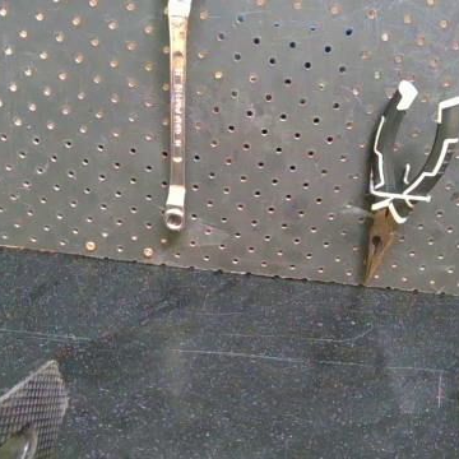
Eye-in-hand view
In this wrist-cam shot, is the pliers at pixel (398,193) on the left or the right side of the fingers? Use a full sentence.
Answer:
With respect to the fingers, the pliers at pixel (398,193) is located on the right.
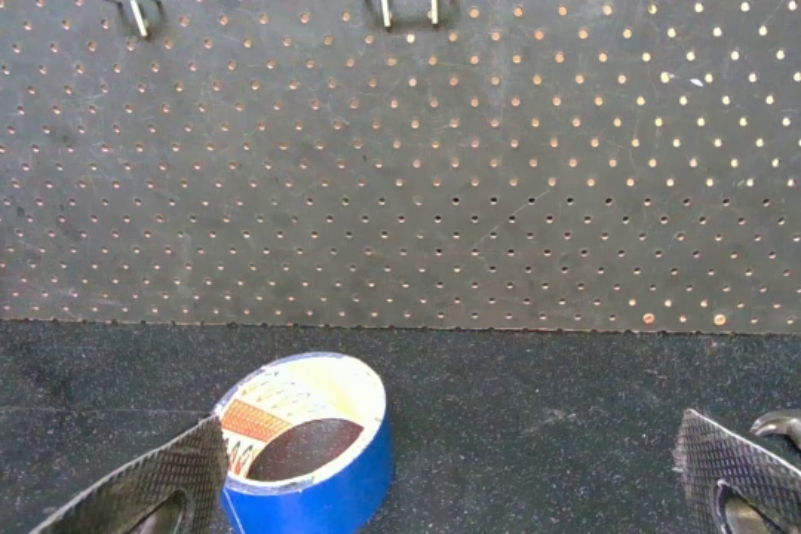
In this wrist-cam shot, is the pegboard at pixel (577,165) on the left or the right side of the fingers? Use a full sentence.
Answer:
With respect to the fingers, the pegboard at pixel (577,165) is located on the right.
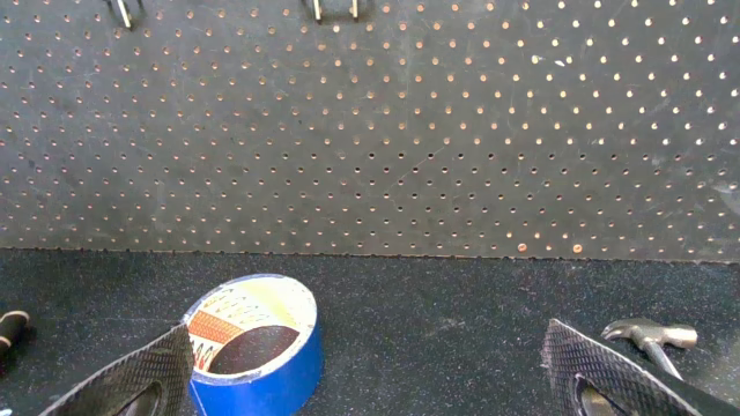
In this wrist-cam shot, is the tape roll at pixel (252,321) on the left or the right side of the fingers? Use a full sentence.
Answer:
With respect to the fingers, the tape roll at pixel (252,321) is located on the left.
